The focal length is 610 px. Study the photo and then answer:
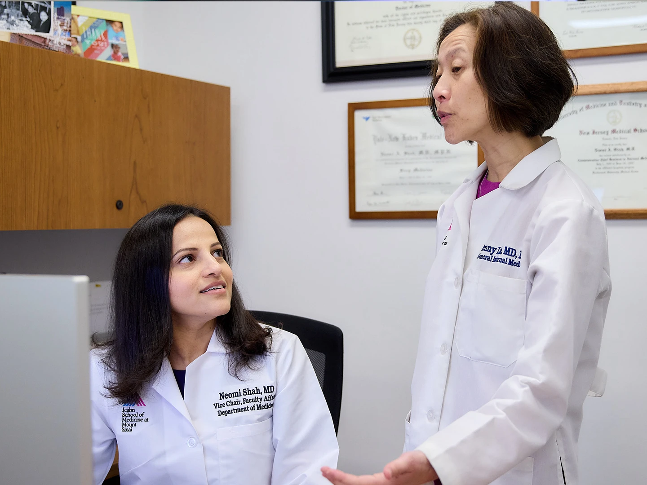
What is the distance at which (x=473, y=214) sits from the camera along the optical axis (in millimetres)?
1292

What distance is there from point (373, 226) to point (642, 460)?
118cm

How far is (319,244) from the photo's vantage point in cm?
238

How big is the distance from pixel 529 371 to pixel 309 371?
605 mm

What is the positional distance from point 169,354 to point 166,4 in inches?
70.8

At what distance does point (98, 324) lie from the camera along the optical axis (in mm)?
2347

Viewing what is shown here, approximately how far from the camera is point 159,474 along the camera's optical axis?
132 centimetres

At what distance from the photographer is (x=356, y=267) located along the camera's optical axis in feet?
7.60

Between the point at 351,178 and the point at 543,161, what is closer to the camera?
the point at 543,161

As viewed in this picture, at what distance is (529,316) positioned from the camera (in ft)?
3.45

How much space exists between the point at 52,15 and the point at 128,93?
1.10 ft

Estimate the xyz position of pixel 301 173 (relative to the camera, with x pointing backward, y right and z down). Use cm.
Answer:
(-241, -8, -27)

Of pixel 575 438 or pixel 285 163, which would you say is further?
pixel 285 163

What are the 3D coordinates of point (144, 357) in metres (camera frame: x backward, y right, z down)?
(-1.37, -0.39, 0.25)

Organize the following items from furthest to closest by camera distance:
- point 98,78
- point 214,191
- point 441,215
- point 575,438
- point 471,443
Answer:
1. point 214,191
2. point 98,78
3. point 441,215
4. point 575,438
5. point 471,443

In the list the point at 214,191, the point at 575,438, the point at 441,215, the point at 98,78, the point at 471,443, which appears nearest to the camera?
the point at 471,443

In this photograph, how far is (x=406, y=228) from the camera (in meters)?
2.23

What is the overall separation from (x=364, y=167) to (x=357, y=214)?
179 millimetres

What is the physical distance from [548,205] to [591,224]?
0.26 feet

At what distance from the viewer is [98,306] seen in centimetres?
235

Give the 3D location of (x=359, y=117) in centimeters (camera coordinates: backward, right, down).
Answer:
(-229, 14, -47)

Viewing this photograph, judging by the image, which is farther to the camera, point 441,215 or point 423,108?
point 423,108

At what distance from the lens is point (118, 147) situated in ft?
6.69
